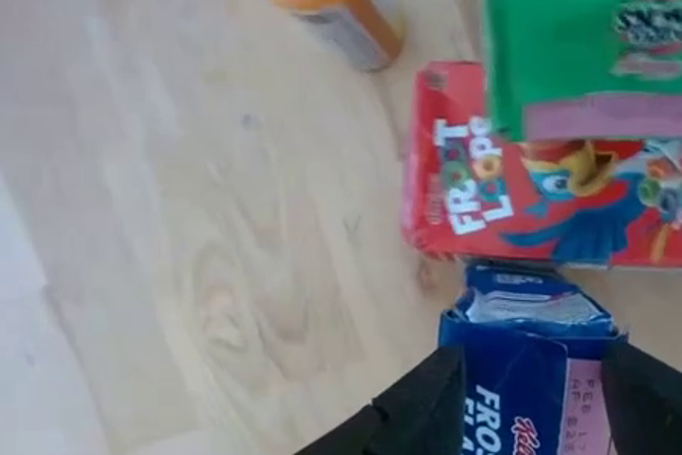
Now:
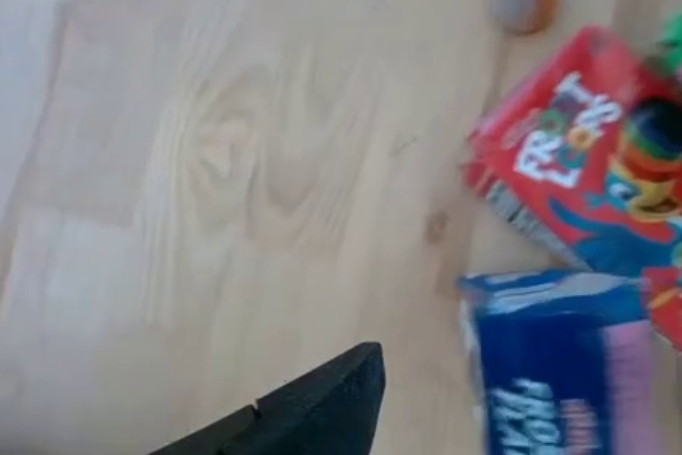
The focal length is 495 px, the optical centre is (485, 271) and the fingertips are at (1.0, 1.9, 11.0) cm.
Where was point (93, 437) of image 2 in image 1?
out of view
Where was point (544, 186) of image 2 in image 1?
[490, 229]
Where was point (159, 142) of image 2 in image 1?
[175, 346]
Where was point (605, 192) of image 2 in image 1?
[541, 194]
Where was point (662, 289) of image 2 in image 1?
[654, 234]
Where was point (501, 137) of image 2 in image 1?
[426, 219]
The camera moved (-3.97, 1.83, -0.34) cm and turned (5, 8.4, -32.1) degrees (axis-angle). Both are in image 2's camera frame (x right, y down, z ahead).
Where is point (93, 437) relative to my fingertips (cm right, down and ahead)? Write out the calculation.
Same point in image 1: out of view, so can't triangulate
Estimated depth ~ 22.4 cm
Right of the camera ~ -18.0 cm
Down from the camera ~ 7.6 cm
Offset = (right, down, depth) - fingertips = (-18.0, 7.6, 22.4) - (1.0, 1.9, 11.0) = (-19.0, 5.7, 11.4) cm
Is that point where the fingertips would close? no
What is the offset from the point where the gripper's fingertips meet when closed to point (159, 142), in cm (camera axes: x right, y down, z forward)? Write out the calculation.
Same point in image 1: (175, 346)
Lens distortion: small
Corrected for the turn = (175, 346) rotated by (-5, -8.4, 32.1) degrees = (62, 180)
Parallax in x = 62 - 159 = -97 px
Pixels from centre = 62 - 485 = -423 px
Depth = (focal length * move right - pixels from centre * move ahead) / parallax = (495 * (-3.97) - (-423) * (-0.34)) / (-97) = (-1965.15 - 143.82) / (-97) = -2108.97 / (-97) = 21.7 cm
Right of the camera ~ -14.5 cm
Down from the camera ~ -5.8 cm
Offset = (right, down, depth) - fingertips = (-14.5, -5.8, 21.7) - (1.0, 1.9, 11.0) = (-15.5, -7.7, 10.7) cm
Is that point where the fingertips would close? no
